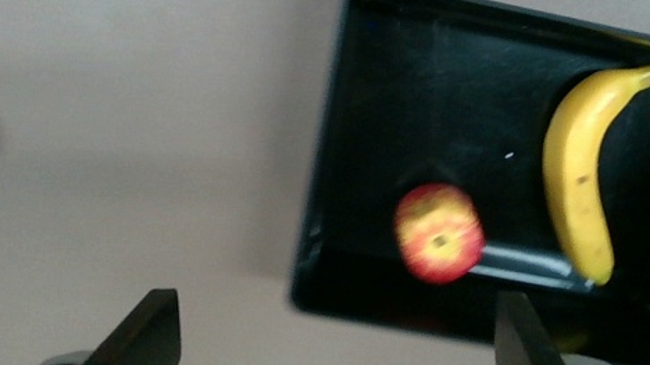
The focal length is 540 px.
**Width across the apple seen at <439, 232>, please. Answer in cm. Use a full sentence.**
The true width of the apple seen at <439, 232> is 6.6 cm.

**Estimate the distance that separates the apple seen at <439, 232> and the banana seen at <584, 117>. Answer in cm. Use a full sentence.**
The apple seen at <439, 232> and the banana seen at <584, 117> are 14.5 cm apart.

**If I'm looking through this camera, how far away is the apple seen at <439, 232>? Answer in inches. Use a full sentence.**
The camera is separated from the apple seen at <439, 232> by 16.3 in.

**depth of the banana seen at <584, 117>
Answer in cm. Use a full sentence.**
The camera sees the banana seen at <584, 117> at a depth of 42.2 cm.

